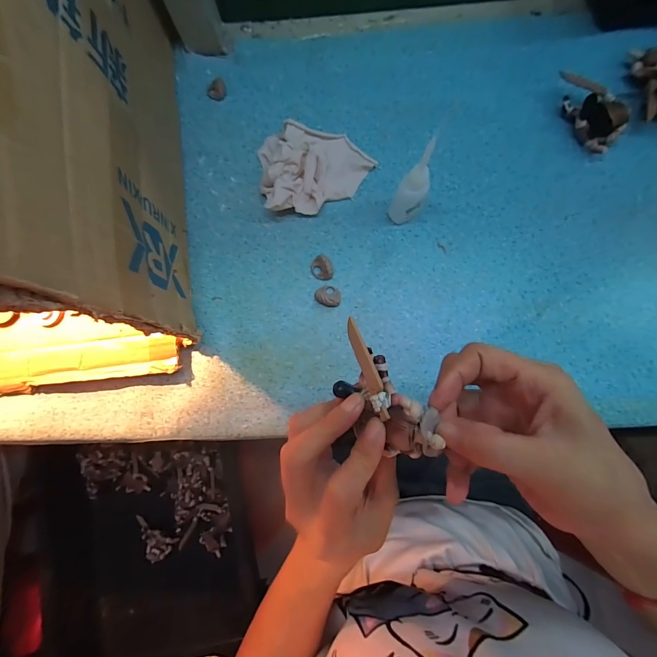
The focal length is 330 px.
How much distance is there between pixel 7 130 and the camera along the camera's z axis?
130 millimetres

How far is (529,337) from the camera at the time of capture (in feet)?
0.973

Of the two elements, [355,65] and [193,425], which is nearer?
[193,425]

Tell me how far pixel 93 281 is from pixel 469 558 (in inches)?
16.94

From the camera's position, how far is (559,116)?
1.056 ft

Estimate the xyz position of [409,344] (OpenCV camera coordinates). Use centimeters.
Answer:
(7.3, 1.4, 30.3)

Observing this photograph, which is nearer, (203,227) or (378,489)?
(378,489)

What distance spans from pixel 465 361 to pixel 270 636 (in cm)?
28.7

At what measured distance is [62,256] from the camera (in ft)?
0.484

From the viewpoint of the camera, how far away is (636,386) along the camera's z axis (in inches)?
11.40

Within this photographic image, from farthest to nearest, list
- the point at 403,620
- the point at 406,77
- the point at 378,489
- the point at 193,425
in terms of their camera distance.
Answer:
the point at 406,77
the point at 193,425
the point at 403,620
the point at 378,489

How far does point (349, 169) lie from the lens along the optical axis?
0.319 m

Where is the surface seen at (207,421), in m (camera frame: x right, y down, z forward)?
(-0.110, 0.084, 0.297)

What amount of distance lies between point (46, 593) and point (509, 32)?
0.949 meters

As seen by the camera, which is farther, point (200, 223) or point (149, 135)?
point (200, 223)

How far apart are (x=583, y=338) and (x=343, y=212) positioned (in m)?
0.244

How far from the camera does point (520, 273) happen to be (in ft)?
1.004

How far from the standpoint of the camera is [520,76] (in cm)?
32.8

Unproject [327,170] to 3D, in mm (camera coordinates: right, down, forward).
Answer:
(-2, -154, 316)

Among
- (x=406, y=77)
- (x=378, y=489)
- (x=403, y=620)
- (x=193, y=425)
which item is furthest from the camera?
(x=406, y=77)

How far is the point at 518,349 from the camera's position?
296 mm

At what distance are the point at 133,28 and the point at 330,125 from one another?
18.0 centimetres

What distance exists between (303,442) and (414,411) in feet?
0.193
